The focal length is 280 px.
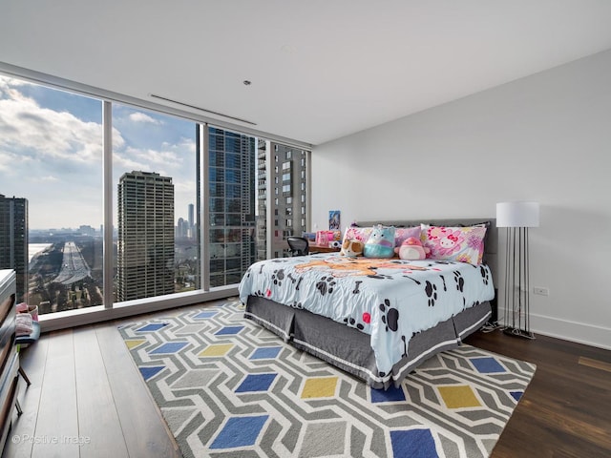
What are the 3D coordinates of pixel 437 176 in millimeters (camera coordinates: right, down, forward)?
(1762, -693, 3684)

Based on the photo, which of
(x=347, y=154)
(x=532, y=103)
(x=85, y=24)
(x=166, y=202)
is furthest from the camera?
(x=347, y=154)

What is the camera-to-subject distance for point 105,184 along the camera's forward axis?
332cm

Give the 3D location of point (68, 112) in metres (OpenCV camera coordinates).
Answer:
(-2.70, -1.33, 3.14)

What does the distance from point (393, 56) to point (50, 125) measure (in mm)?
3696

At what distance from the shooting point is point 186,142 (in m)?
4.07

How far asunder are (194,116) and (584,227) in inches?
185

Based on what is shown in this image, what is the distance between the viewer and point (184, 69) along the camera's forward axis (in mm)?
2797

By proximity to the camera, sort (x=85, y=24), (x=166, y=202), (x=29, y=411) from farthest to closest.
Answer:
(x=166, y=202)
(x=85, y=24)
(x=29, y=411)

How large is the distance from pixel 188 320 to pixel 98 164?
2172 millimetres

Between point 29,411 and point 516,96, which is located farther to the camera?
point 516,96

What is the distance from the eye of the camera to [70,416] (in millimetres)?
1606

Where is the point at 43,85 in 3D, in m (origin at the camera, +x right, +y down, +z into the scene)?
(-2.79, -1.53, 2.95)

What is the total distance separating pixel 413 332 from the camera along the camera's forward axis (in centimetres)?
192

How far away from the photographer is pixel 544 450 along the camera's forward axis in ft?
4.42

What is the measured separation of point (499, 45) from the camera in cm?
243

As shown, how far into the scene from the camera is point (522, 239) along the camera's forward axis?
3.00 metres

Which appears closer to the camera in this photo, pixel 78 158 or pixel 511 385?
pixel 511 385

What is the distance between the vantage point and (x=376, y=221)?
172 inches

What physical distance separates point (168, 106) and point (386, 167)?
320 centimetres

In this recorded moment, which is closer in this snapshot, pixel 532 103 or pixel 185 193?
pixel 532 103

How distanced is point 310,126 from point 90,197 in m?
3.16

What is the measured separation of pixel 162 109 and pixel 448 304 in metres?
4.03
